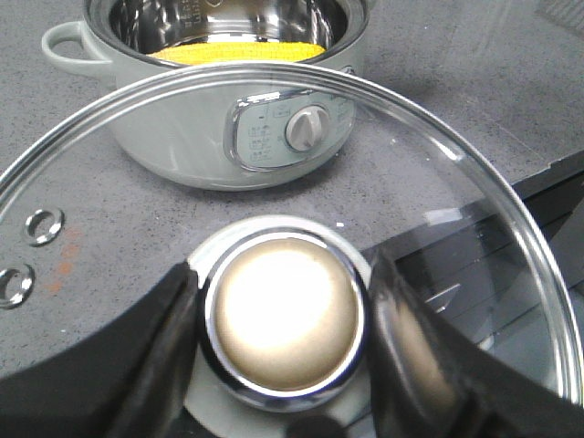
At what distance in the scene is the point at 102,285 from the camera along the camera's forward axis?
0.343 meters

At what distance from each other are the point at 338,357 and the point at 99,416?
2.26 inches

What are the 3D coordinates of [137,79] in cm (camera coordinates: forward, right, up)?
(32.8, -11.3, 8.7)

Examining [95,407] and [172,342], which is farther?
[172,342]

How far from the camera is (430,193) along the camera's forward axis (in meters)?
0.432

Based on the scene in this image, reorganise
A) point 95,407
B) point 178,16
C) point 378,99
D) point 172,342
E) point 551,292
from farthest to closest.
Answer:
point 178,16, point 378,99, point 551,292, point 172,342, point 95,407

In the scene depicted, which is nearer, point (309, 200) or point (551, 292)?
point (551, 292)

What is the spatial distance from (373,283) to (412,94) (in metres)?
0.470

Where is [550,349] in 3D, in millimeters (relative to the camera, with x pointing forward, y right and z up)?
(164, 94, -54)

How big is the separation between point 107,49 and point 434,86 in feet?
1.263

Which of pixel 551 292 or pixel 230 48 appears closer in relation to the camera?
pixel 551 292

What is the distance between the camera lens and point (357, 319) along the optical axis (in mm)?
108

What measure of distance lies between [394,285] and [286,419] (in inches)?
1.59

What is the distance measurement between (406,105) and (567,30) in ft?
2.093

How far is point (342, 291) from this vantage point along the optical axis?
0.363ft

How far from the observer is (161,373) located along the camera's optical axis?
8.7 centimetres

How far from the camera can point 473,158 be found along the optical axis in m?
0.187

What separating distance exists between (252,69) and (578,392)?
0.168 metres

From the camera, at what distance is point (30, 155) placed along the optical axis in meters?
0.163

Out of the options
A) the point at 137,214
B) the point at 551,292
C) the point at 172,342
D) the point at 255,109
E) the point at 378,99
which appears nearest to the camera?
the point at 172,342

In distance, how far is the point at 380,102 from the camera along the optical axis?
19.7 centimetres

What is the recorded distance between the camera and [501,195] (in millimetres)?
178

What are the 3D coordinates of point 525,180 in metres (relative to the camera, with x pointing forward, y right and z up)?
(0.452, 0.233, 0.019)
